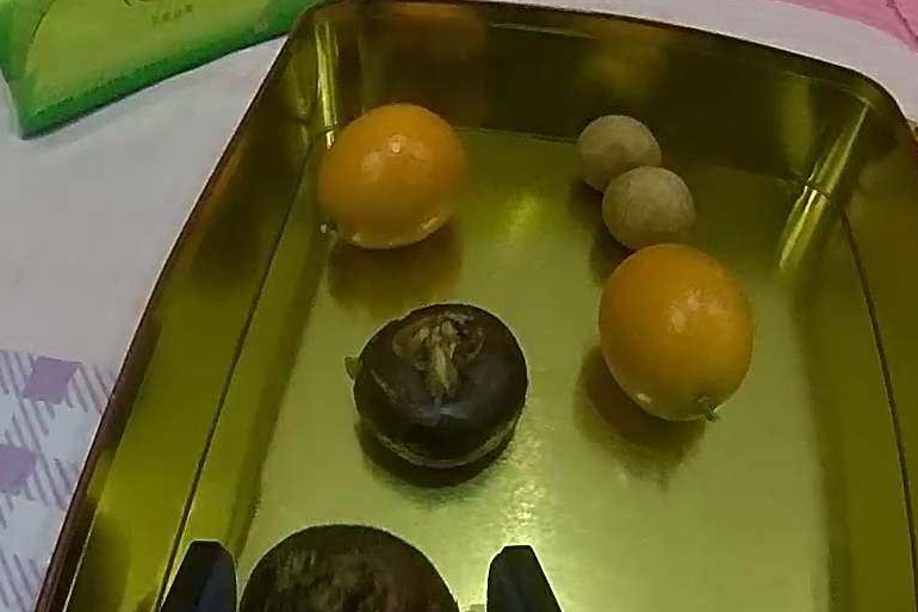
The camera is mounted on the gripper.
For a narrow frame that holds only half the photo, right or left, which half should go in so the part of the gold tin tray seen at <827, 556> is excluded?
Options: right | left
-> left
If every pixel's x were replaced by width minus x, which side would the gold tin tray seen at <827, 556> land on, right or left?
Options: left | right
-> left
